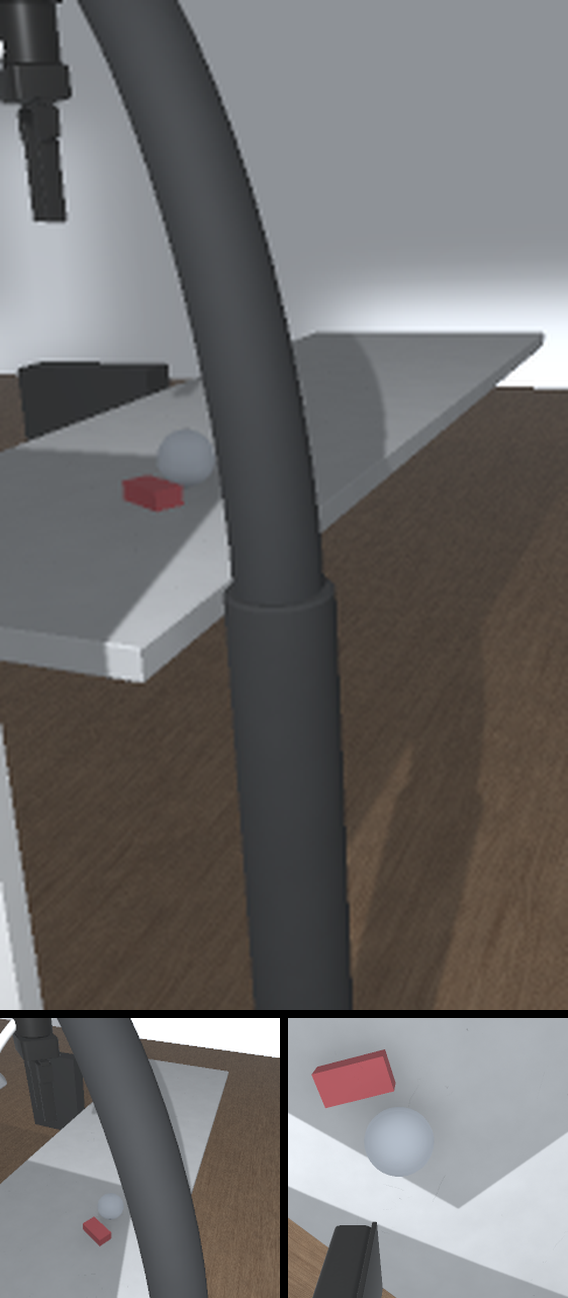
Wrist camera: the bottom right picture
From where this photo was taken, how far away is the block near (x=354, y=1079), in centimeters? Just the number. 37.0
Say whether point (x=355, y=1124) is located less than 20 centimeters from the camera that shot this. no
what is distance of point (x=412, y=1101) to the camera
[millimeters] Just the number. 406
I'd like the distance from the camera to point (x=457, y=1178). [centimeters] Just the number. 45.4
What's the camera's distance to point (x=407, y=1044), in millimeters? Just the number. 376
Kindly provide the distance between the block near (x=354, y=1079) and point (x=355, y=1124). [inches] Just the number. 2.4
